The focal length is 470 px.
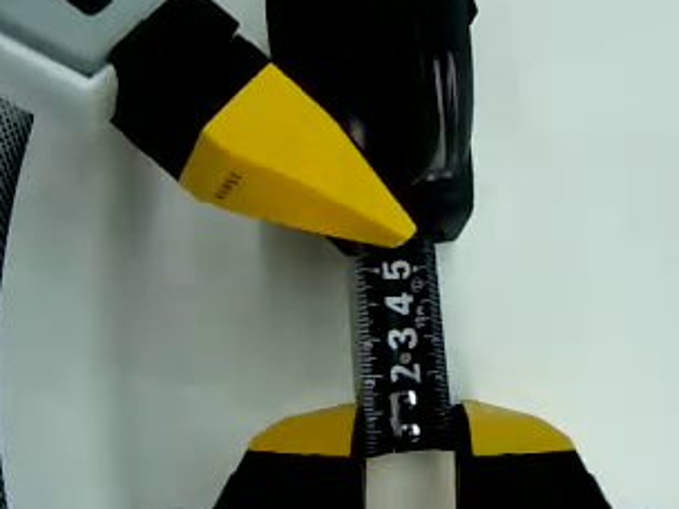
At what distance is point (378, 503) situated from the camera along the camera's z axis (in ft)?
0.411

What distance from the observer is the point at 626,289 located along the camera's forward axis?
0.127 metres

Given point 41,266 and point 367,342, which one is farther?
point 41,266

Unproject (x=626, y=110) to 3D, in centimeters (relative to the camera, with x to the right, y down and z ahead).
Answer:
(10.4, -5.1, 14.3)

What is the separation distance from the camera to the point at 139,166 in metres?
0.176

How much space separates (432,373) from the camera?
11.9 cm

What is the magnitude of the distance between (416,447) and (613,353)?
6.5 centimetres

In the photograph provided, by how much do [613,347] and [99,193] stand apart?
7.68 inches

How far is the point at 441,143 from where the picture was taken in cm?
9.5

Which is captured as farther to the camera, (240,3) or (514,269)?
(240,3)

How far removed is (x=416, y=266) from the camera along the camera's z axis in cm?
12.5

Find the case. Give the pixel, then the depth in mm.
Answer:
(376,59), 86 mm

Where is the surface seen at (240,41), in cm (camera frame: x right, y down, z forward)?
(-2.0, -3.9, 8.1)

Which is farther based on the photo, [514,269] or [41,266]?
[41,266]

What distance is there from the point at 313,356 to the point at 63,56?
0.106 meters

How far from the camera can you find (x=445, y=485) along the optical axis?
12.3cm

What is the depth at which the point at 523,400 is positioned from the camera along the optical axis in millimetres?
125
